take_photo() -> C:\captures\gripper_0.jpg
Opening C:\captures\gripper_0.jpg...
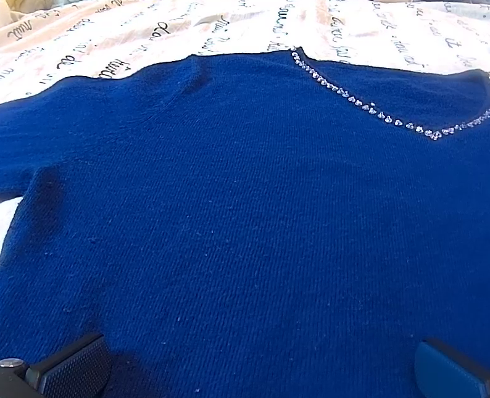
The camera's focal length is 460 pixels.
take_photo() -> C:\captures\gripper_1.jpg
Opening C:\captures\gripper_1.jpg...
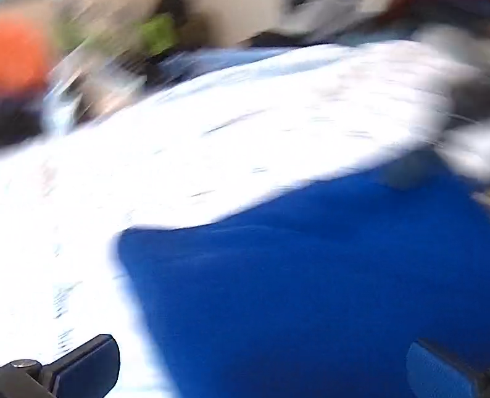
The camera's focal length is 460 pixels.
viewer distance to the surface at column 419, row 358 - 12 cm.
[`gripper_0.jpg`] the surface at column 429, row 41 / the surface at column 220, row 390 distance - 48 cm.
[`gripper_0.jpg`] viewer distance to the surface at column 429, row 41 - 48 cm.
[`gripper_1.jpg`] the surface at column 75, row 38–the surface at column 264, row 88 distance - 196 cm.
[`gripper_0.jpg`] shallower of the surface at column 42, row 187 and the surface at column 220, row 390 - The surface at column 220, row 390.
